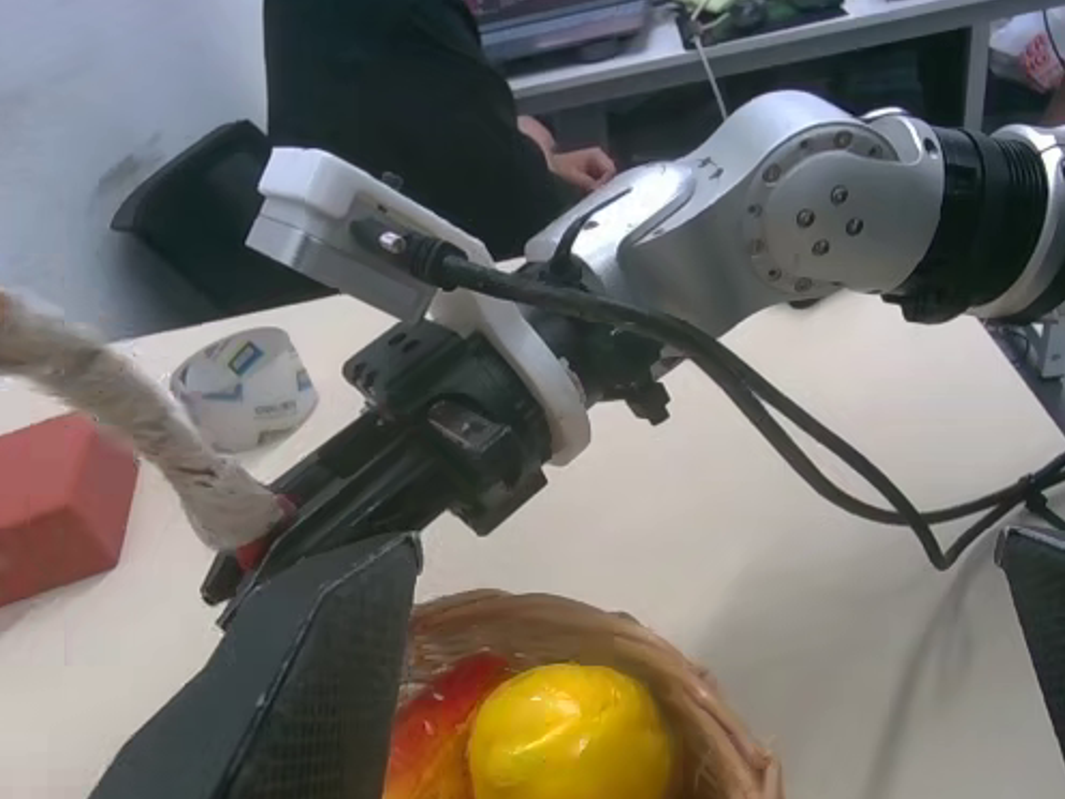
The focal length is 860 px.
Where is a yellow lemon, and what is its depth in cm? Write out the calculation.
Location: (567, 752)
Endpoints: (469, 758), (670, 758)
Apparent span = 670 - 469 = 201 px
True span ≈ 6.2 cm
Depth = focal length · true span / apparent span = 860 · 6.2 / 201 = 26.5 cm
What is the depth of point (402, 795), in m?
0.268
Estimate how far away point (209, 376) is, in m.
0.636
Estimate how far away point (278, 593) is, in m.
0.077
